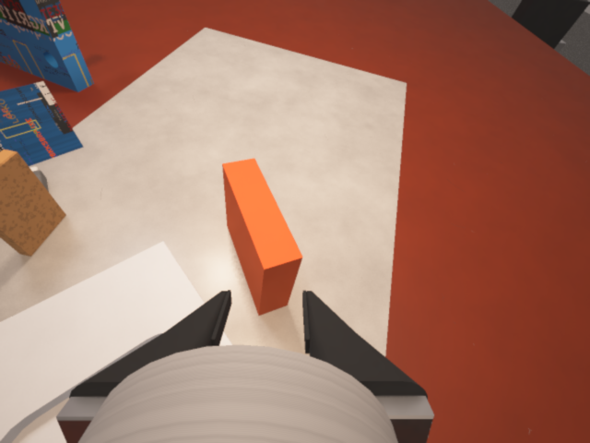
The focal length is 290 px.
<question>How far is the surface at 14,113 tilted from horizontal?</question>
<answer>63 deg</answer>
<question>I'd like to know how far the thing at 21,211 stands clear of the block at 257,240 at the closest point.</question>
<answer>132 millimetres</answer>
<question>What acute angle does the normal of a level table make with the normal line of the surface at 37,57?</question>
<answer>90 deg</answer>
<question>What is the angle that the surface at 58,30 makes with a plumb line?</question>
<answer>0 deg</answer>
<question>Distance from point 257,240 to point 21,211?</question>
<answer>173 millimetres</answer>
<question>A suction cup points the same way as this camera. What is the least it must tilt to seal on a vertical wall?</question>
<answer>52 deg</answer>
